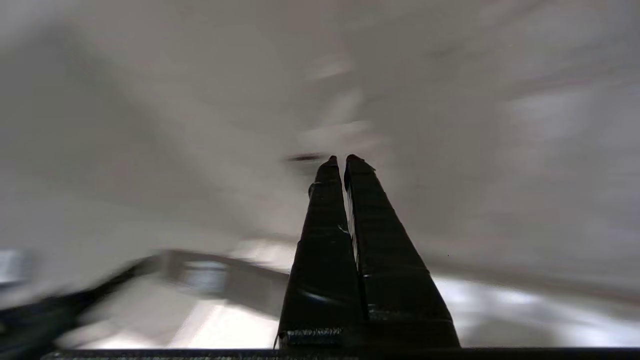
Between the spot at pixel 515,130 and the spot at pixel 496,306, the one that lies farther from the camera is the spot at pixel 496,306.
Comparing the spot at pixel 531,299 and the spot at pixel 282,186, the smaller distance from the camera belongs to the spot at pixel 531,299.
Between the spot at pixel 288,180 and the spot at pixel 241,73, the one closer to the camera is the spot at pixel 241,73.
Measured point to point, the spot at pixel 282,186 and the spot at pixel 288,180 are 3.2 cm apart.
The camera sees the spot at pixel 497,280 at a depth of 57.6 cm.
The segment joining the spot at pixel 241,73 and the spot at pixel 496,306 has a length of 57.0 cm.
